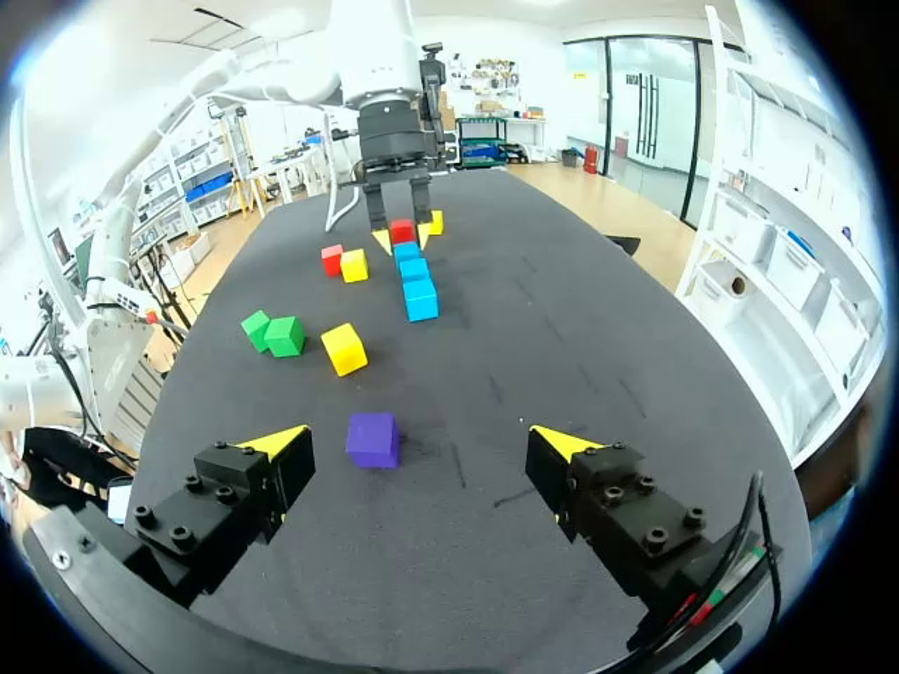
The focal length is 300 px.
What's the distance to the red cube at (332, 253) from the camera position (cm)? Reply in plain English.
Maybe 38.1 centimeters.
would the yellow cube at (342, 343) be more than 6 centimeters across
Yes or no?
No
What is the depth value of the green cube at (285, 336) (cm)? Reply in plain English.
Approximately 26.4 centimeters.
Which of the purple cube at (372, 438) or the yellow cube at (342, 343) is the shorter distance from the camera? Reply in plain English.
The purple cube is in front.
